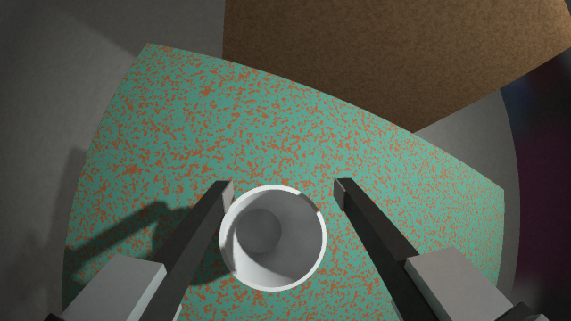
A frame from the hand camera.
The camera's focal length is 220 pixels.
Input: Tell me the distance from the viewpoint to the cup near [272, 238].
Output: 201 mm
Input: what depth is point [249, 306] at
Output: 180 mm
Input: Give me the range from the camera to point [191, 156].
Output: 203 mm
